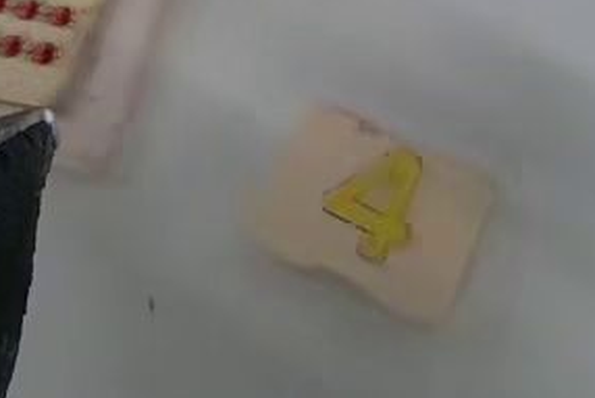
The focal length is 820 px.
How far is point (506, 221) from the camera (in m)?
0.139
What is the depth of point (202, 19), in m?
0.161
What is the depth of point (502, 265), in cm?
13.5
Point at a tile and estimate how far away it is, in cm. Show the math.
Pixel: (369, 209)
Opposite edges: (278, 167), (471, 256)
Apparent size = √((471 − 278)² + (256 − 167)²) = 213 px
Physical size ≈ 3.6 cm
Depth = focal length × physical size / apparent size = 820 × 3.6 / 213 = 13.9 cm
